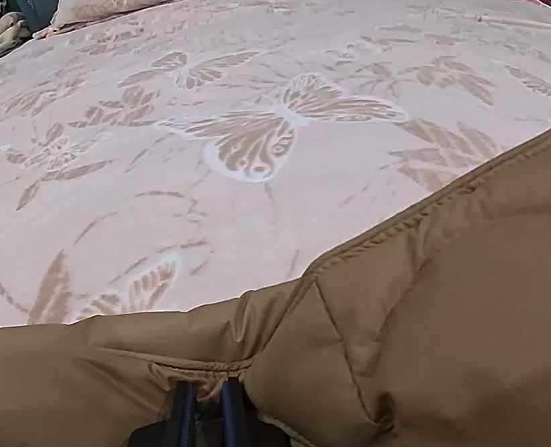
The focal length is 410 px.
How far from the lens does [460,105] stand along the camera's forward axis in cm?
26.9

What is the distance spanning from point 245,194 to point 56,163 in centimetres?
15.7

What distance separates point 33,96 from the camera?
17.48 inches

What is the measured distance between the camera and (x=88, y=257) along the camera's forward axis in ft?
0.58

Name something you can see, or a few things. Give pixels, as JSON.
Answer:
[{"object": "jacket", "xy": [512, 356]}]

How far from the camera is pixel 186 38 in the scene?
0.54 metres

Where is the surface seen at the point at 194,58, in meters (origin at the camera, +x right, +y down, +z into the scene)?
(-0.084, -0.188, 0.433)

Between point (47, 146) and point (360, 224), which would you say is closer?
point (360, 224)

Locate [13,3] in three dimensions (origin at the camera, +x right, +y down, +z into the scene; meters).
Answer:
(-1.051, -1.010, 1.330)

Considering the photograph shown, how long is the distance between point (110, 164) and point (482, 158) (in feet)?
0.73

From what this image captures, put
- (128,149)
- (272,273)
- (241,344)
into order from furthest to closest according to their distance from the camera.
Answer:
(128,149)
(272,273)
(241,344)

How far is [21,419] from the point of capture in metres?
0.09

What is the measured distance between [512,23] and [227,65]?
0.60 m

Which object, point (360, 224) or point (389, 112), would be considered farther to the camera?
point (389, 112)

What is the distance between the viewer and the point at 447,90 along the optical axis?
29.6cm

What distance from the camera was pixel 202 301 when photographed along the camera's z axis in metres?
0.15

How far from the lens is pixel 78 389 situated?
0.10m

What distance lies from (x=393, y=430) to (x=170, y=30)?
0.69 metres
